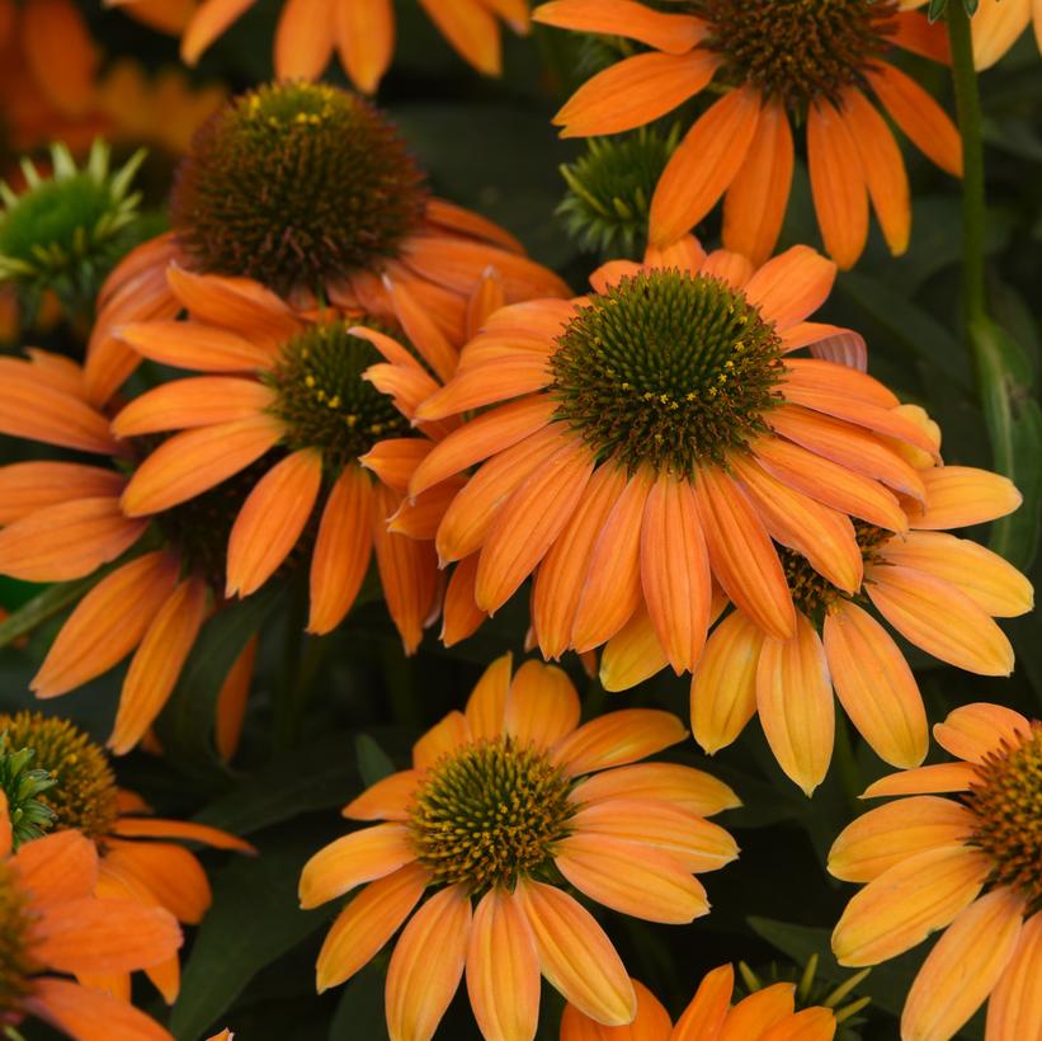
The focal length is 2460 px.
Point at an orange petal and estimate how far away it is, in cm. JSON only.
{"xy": [674, 570], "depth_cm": 36.6}
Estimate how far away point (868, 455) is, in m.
0.378
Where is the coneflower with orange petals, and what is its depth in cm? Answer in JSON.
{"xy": [664, 451], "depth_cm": 38.0}
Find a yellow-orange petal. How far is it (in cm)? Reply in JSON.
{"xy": [158, 663], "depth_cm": 42.5}
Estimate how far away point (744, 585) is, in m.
0.365
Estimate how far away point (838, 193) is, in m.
0.426
